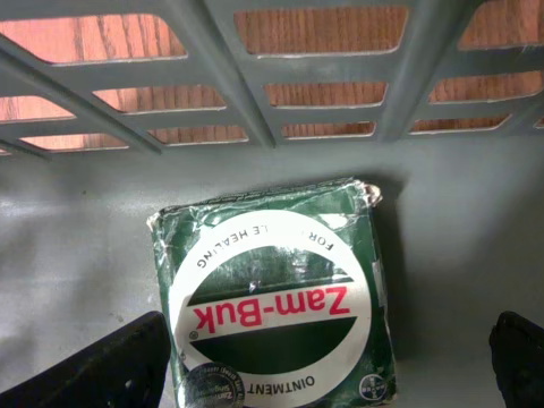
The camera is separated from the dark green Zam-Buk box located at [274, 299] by 10.2 cm.
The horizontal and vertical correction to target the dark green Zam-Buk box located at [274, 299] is 1.3 cm left and 0.4 cm up.
